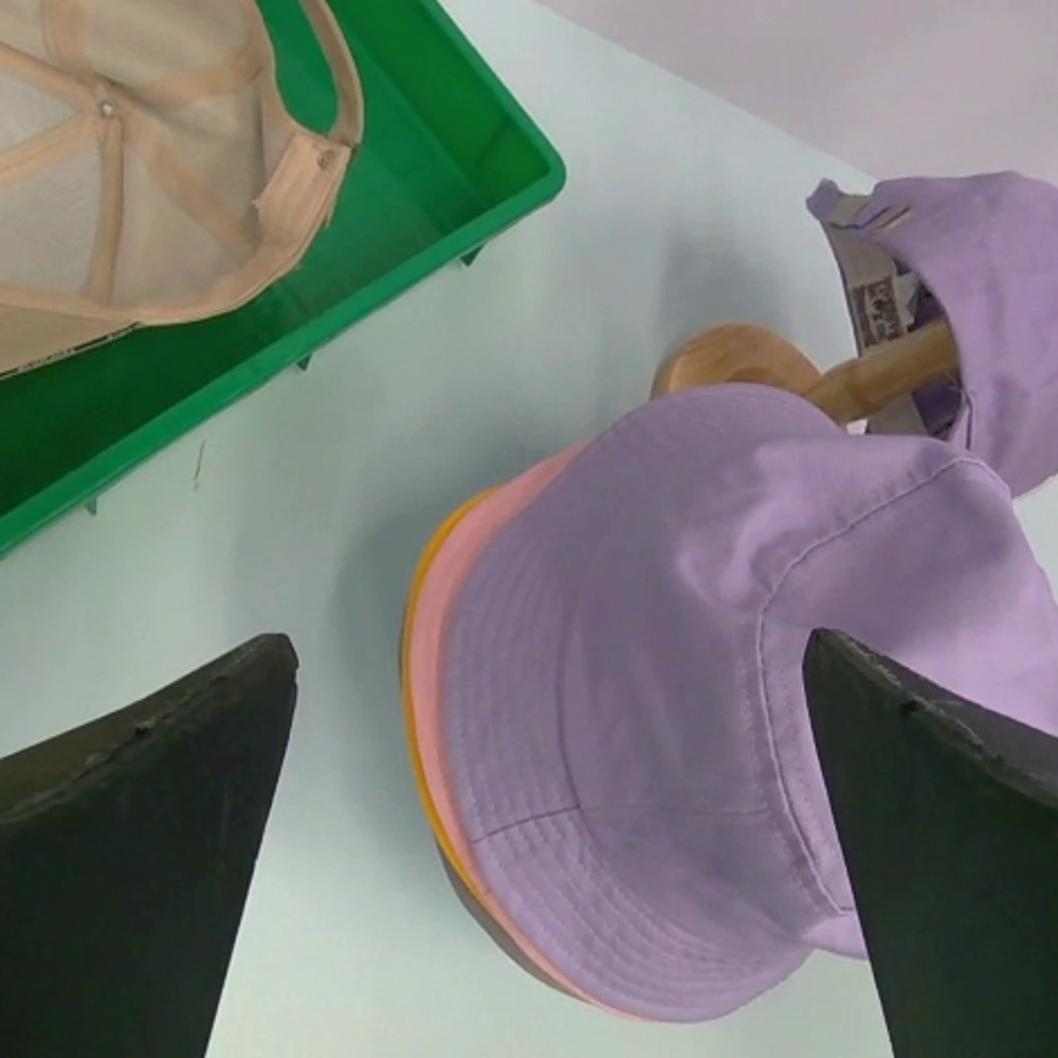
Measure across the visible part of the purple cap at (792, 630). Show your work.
True size ~ 21.2 cm
Opposite edges: (508, 912), (969, 456)
Size in pixels = sqrt((969 - 508)**2 + (912 - 456)**2) = 648 px
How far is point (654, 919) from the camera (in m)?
0.29
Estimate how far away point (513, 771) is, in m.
0.29
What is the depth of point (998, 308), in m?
0.37
